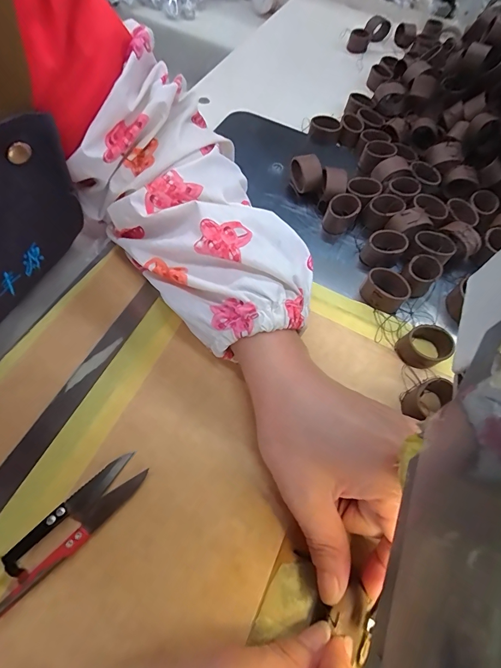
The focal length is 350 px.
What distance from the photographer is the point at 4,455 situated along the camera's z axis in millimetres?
189

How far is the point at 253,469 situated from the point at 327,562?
0.191 feet

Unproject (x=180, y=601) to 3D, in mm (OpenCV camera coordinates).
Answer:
(-33, 127, 166)

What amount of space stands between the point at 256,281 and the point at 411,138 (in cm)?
28.2

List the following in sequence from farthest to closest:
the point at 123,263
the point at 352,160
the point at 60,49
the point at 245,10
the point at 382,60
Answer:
the point at 245,10
the point at 382,60
the point at 352,160
the point at 123,263
the point at 60,49

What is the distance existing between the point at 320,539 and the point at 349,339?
0.129 m

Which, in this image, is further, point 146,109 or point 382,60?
point 382,60

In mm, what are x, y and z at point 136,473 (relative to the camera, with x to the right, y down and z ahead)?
(-63, 77, 193)

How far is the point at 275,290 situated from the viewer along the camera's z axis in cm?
18.2

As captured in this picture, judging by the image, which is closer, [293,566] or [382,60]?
[293,566]

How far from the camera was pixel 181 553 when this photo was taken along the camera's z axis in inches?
7.03

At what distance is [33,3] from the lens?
157mm

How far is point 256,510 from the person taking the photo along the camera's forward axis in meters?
0.190

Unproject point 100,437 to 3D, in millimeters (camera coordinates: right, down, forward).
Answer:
(-85, 59, 199)

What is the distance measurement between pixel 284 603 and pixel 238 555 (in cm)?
3.1

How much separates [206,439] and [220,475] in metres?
0.022

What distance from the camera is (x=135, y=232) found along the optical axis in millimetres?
224

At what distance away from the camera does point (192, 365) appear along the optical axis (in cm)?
22.8

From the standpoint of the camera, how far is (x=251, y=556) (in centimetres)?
18.0

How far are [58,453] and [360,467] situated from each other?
15.9cm

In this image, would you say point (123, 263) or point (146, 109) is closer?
point (146, 109)

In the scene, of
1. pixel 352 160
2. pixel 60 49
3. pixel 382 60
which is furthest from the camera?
pixel 382 60

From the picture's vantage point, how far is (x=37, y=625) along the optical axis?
15.9 cm
